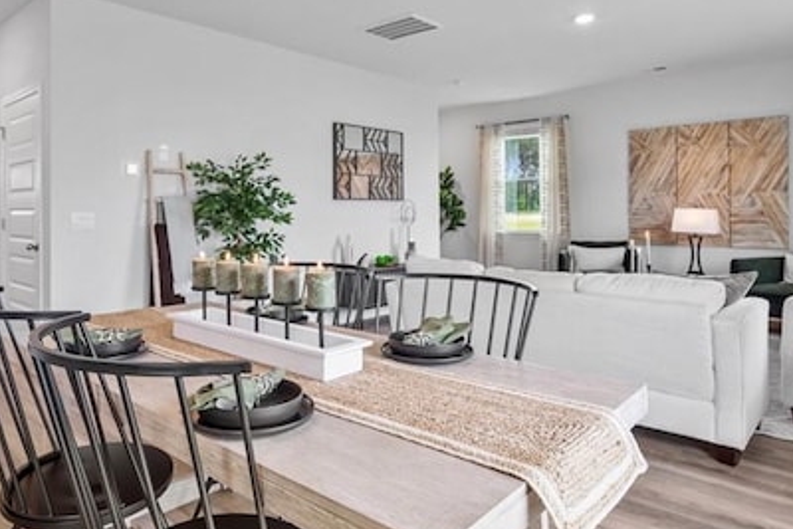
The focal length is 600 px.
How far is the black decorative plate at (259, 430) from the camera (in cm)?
114.4
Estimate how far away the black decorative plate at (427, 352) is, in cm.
159.3
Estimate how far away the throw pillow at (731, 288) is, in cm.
292.4
